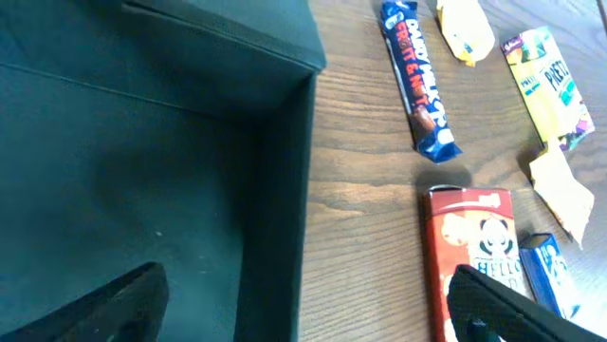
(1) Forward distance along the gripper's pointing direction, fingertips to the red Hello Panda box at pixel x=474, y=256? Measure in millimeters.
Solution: roughly 102 mm
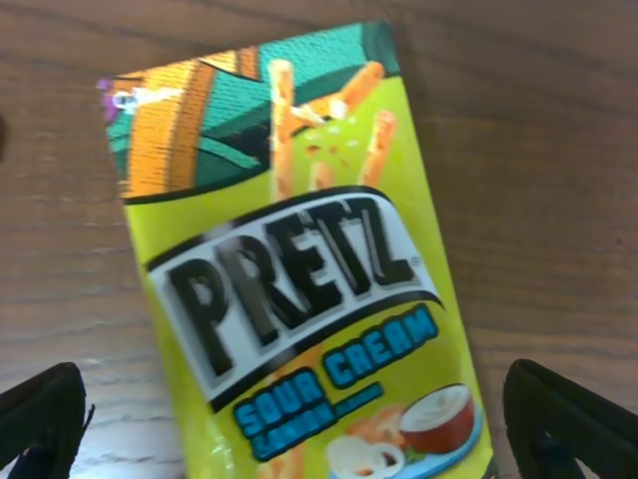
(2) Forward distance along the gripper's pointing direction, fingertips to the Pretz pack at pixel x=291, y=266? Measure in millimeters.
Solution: roughly 21 mm
